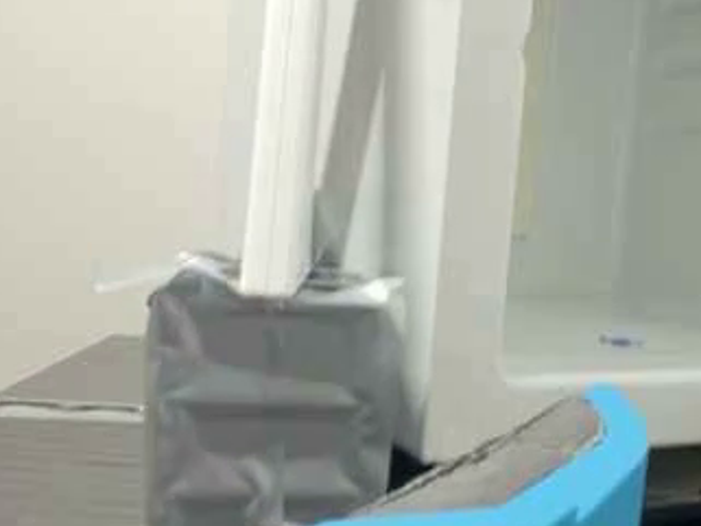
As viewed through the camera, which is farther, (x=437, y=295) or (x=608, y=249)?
(x=608, y=249)

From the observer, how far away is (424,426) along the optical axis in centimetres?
38.9

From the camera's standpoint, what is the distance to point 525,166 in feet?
2.317

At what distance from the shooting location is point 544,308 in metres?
0.654

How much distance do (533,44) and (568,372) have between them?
1.125 ft

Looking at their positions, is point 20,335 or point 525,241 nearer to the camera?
point 525,241

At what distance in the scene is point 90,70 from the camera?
1141mm

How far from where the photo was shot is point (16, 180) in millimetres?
1176

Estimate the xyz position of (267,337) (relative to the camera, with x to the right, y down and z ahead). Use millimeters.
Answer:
(-31, 28, 364)

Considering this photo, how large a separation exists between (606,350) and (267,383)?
0.691 ft

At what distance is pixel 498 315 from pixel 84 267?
87.5cm

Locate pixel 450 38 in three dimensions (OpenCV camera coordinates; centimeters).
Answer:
(3.9, -8.7, 37.0)

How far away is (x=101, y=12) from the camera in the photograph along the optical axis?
1.129 meters

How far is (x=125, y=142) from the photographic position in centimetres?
115.6

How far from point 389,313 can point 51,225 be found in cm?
89.4

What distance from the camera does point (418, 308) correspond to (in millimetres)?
397

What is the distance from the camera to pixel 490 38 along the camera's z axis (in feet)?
1.211

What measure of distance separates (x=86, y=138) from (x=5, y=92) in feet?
0.321

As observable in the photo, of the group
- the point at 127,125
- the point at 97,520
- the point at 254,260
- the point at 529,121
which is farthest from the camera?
the point at 127,125

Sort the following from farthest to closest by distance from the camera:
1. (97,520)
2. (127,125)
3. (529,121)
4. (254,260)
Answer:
(127,125)
(529,121)
(97,520)
(254,260)

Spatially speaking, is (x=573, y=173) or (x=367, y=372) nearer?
(x=367, y=372)

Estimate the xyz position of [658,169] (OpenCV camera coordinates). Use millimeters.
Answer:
(233, -72, 701)

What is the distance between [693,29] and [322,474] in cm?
46.8
